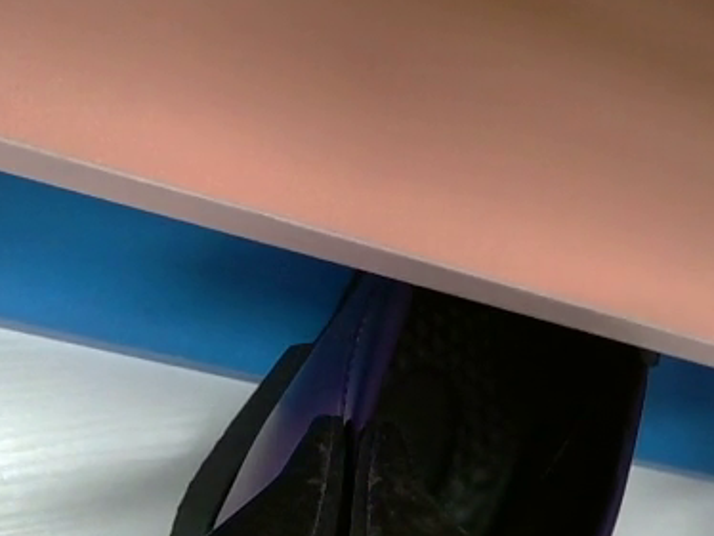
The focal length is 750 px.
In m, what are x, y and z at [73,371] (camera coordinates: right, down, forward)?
(-0.087, 0.032, 0.230)

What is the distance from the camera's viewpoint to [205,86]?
0.381ft

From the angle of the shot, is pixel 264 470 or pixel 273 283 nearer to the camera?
pixel 264 470

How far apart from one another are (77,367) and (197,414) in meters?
0.039

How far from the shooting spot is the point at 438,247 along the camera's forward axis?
122 mm

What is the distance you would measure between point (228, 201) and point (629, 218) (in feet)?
0.237

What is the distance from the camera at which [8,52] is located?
108mm

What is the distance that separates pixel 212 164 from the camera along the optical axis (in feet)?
0.372

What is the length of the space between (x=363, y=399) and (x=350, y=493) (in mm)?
36

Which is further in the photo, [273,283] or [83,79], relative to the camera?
[273,283]

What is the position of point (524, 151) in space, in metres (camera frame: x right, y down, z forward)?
(0.029, -0.020, 0.132)

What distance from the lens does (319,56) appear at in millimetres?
124

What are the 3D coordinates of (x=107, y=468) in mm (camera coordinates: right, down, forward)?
(-76, 61, 224)

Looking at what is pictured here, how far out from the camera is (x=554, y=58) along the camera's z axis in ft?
0.459

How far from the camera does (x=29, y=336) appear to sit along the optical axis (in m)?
0.229

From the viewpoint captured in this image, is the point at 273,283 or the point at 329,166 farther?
the point at 273,283

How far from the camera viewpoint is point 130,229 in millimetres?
237

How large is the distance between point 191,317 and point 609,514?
0.446 feet

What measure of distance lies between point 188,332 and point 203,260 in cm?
2.4

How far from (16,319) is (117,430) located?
44mm

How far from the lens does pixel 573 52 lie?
14.2cm

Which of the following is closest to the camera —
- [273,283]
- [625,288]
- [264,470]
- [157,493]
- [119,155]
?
[119,155]

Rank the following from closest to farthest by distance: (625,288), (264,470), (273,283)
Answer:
(625,288), (264,470), (273,283)
